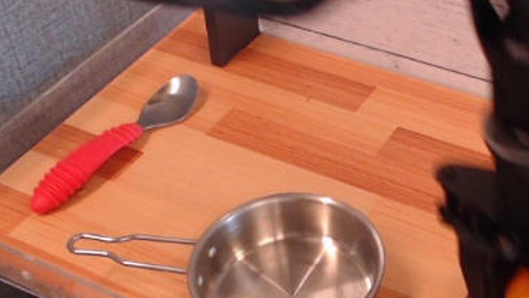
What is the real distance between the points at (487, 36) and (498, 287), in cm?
11.9
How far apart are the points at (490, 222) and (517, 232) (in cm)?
2.5
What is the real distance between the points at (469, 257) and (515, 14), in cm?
10.7
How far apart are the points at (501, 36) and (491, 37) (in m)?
0.003
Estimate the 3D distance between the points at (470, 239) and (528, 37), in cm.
9.8
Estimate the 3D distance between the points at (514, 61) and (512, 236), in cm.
7.4
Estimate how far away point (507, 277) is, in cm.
35.8
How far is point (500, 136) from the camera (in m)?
0.28
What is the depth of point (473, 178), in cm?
33.7
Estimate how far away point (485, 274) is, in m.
0.34
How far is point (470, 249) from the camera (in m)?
0.34
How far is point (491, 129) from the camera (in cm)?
28.5
